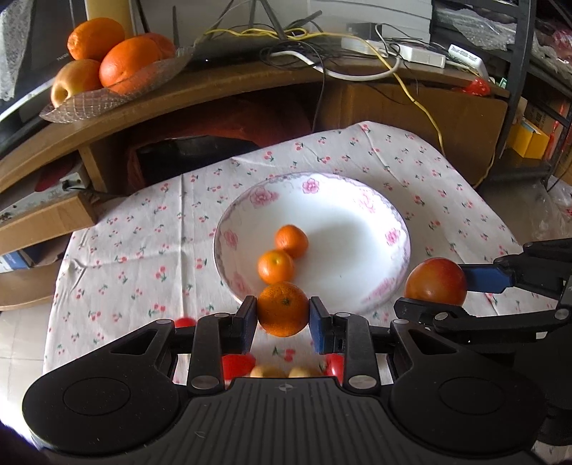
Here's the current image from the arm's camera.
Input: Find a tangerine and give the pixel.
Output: column 283, row 309
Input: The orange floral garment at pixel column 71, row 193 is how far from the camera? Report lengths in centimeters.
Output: not found
